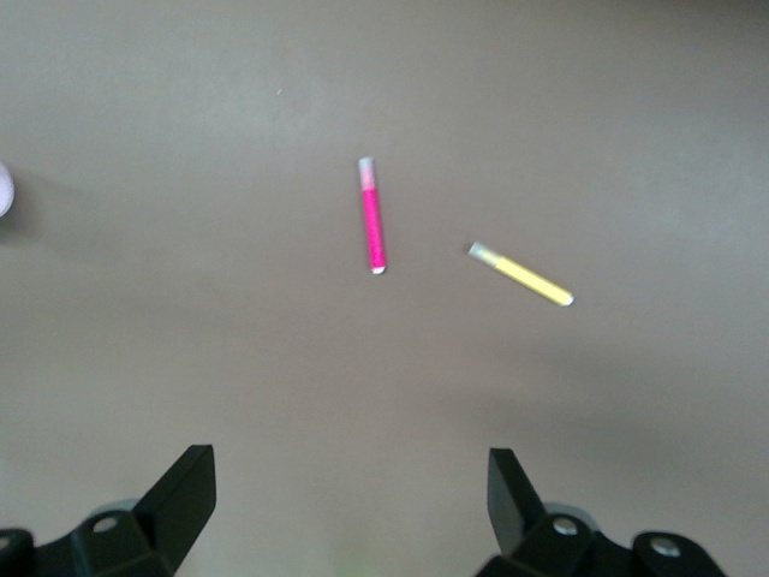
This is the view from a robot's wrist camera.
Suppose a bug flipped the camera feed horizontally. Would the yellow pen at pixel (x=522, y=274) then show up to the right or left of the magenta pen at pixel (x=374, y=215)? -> left
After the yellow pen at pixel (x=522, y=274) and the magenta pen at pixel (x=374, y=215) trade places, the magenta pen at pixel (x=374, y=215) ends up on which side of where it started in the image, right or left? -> right
